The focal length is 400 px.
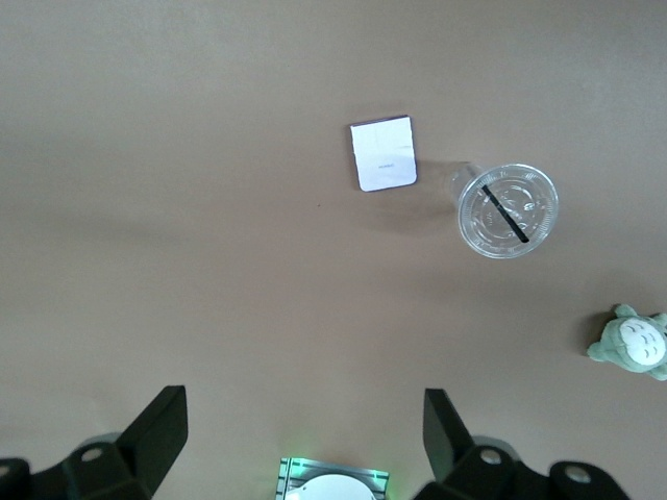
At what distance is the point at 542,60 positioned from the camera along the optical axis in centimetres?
47.8

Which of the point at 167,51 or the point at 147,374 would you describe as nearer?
the point at 167,51

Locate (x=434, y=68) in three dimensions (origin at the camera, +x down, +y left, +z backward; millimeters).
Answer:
(-223, -119, -487)

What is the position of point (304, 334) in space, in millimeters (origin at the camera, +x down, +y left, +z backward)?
(129, 49, -626)

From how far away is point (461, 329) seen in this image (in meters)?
0.61

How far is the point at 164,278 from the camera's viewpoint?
0.60m

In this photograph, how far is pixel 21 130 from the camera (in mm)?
534

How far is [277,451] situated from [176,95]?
60.0 centimetres

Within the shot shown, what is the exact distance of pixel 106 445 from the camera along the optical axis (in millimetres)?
114

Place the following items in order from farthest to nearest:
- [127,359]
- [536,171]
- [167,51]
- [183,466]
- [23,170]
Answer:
[183,466] > [127,359] > [23,170] > [167,51] > [536,171]

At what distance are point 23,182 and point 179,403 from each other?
58.2 centimetres

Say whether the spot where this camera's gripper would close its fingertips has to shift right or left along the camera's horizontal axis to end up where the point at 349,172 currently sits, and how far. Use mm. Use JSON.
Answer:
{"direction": "right", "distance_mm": 29}

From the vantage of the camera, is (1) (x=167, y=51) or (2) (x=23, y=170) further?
(2) (x=23, y=170)

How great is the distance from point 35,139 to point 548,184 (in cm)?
63.3

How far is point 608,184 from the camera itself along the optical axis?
52.6 cm

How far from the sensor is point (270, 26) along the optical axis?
0.48m

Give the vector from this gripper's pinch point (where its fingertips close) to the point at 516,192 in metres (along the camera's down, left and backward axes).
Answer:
(-0.118, -0.188, -0.232)

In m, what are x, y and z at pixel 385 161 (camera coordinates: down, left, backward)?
(-0.116, -0.063, -0.522)

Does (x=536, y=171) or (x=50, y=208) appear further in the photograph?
(x=50, y=208)

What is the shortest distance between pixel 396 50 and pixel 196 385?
0.59 meters

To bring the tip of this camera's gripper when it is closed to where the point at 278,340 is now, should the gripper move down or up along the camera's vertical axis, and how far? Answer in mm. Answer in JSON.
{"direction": "down", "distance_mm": 79}

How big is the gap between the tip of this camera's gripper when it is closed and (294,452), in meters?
0.63

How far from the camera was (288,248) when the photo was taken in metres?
0.58

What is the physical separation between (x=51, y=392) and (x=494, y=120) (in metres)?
0.82

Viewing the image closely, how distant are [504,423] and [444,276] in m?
0.29

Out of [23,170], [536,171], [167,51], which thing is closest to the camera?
[536,171]

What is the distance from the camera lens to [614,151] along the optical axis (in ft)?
1.68
